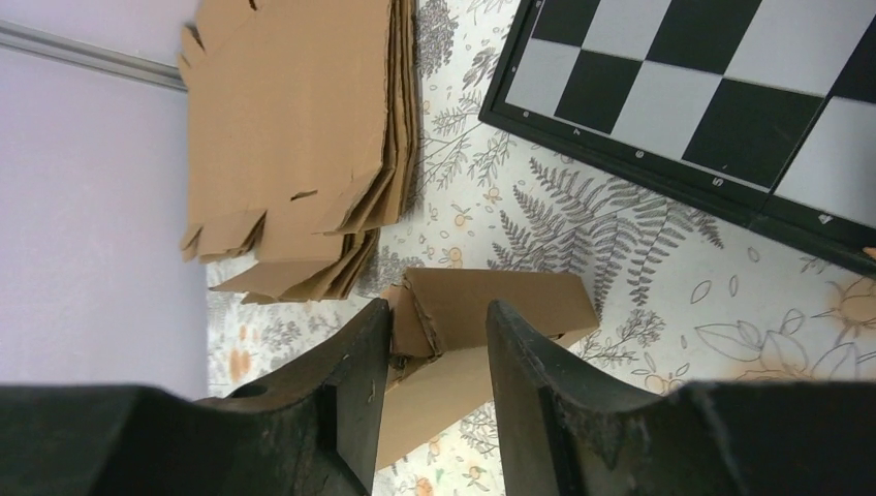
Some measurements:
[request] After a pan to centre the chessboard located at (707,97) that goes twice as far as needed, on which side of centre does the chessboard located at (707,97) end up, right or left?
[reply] left
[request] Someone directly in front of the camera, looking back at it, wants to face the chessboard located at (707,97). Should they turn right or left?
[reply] left
